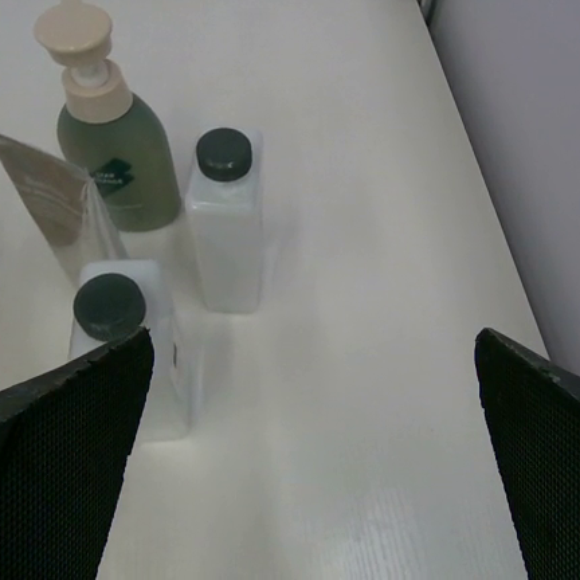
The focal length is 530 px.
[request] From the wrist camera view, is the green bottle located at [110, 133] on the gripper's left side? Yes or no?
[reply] Yes.
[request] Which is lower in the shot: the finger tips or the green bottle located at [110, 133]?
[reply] The finger tips.
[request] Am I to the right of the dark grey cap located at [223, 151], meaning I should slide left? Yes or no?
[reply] Yes.
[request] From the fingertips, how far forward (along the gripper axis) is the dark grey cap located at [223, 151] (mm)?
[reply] 188 millimeters.
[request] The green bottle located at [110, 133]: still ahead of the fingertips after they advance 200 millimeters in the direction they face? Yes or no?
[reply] Yes.
